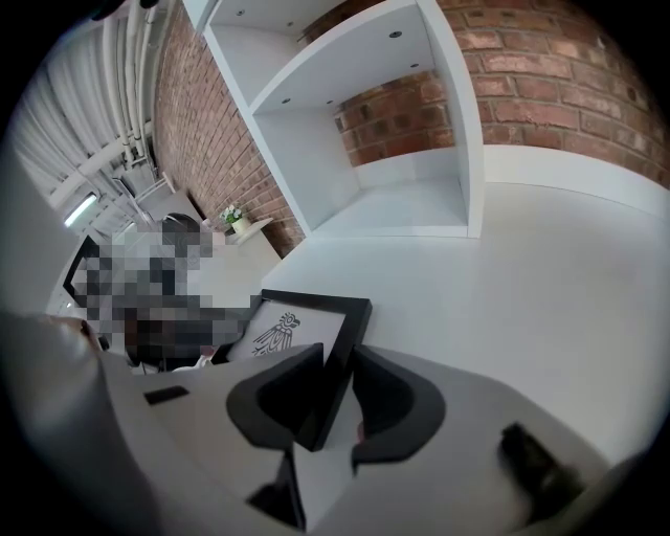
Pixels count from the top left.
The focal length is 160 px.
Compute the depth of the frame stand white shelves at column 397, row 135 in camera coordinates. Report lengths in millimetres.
341 mm

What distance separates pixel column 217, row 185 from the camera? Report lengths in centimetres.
98.8 cm

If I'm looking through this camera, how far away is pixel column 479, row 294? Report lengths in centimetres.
10.4 cm

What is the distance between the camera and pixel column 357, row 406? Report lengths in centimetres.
8.8 cm

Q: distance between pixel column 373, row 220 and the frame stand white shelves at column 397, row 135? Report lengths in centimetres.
31.1 cm

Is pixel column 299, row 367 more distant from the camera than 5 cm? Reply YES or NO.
YES

